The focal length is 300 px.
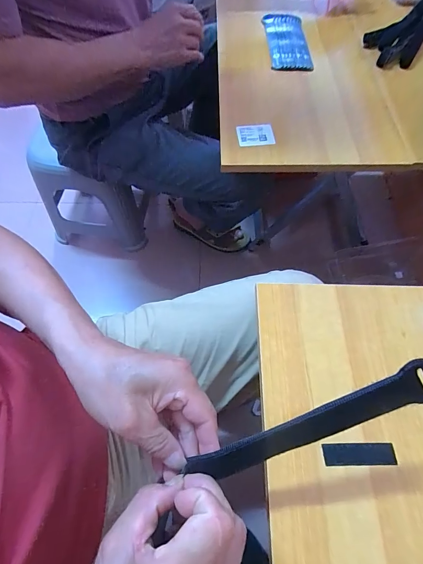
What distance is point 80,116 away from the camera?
60.3 centimetres

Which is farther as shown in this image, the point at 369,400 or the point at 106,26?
the point at 106,26

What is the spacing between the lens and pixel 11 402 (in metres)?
0.24

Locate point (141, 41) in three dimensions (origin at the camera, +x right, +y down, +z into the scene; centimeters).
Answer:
(-12.1, -40.9, 53.8)

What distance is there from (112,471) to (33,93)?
56.9 centimetres

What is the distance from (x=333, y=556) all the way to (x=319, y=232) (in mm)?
795

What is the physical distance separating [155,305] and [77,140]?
0.44 metres

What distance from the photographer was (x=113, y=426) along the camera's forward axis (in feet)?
0.69

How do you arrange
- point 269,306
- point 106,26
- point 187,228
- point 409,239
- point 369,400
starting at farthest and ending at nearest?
point 187,228, point 409,239, point 106,26, point 269,306, point 369,400

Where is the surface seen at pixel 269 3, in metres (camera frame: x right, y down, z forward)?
(0.145, -0.701, 0.811)

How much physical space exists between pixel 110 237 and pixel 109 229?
0.083 feet

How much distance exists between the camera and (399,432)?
29.7cm

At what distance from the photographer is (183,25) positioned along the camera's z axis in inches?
22.13

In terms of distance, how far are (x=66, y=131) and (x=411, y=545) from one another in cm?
80.6

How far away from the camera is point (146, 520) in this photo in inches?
7.42

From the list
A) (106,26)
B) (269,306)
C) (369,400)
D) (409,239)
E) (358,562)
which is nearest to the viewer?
(369,400)

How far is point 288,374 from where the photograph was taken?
0.33 m

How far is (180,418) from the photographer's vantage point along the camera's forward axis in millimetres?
240

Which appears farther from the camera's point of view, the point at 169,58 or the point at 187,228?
the point at 187,228

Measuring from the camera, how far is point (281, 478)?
27.6 centimetres

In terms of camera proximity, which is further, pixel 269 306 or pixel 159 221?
pixel 159 221

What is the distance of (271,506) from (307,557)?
44 mm

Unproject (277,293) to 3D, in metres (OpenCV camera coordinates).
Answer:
(0.080, 0.016, 0.371)
